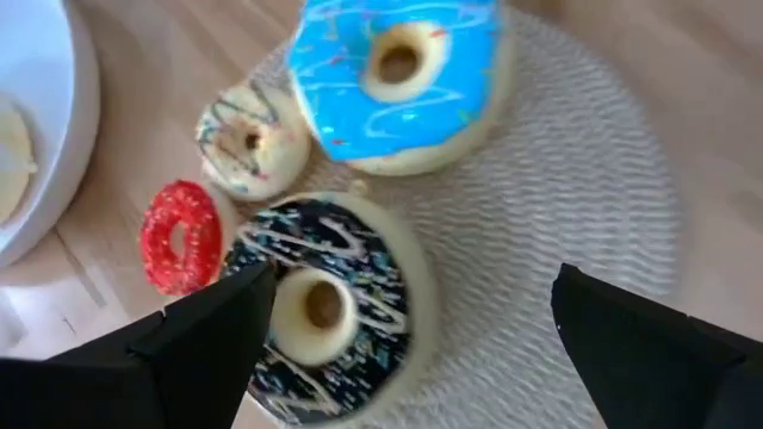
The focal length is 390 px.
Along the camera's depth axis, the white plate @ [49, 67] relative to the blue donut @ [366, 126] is farther.
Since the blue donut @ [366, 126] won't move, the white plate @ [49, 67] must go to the right in the image to meet it.
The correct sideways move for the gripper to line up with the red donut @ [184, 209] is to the left.
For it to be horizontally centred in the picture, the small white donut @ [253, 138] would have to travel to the right.
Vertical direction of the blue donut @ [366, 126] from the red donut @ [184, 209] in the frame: up
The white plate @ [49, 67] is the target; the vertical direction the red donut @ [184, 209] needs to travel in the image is up.
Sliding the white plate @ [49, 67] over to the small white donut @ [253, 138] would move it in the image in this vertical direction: down.
